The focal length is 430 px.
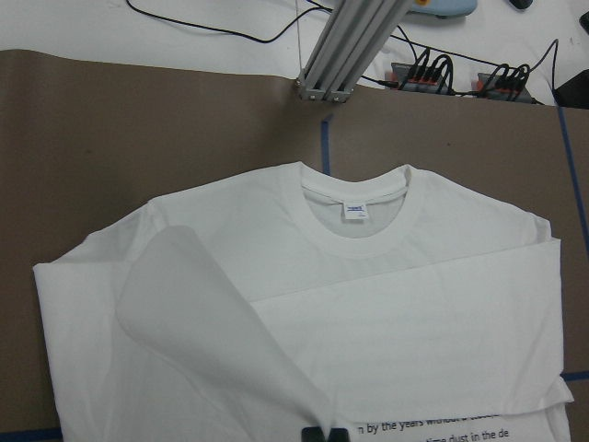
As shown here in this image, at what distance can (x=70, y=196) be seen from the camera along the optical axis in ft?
1.430

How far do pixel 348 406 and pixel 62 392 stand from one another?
0.282 m

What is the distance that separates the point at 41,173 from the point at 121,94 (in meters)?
0.120

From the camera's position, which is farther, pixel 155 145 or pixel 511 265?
pixel 511 265

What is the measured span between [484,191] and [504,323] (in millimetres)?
177

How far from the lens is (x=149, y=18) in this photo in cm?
56.0

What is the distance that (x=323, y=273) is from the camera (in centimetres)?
49.1

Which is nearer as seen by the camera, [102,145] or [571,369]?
[102,145]

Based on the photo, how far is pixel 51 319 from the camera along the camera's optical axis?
1.326 ft

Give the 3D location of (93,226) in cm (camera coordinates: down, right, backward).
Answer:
(0.3, -20.5, -43.5)

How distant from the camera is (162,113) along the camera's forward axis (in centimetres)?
48.4

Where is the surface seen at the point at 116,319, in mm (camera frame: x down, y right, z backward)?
(94, -174, -417)

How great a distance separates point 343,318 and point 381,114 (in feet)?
0.898

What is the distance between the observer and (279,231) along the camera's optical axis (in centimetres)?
48.7

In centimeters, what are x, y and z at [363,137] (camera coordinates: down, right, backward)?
(-11.1, 8.8, -55.4)

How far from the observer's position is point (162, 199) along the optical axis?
18.01 inches

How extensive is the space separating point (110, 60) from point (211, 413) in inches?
16.94

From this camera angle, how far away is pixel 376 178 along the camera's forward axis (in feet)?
1.787

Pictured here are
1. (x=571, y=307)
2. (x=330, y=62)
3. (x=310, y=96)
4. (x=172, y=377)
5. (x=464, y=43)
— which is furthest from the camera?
(x=464, y=43)

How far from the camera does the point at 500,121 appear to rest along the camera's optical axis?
0.630 meters

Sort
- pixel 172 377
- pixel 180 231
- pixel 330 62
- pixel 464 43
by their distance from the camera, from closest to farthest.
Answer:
pixel 172 377 < pixel 180 231 < pixel 330 62 < pixel 464 43

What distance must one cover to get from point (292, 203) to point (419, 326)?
0.209 meters

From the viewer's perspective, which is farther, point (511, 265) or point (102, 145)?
point (511, 265)
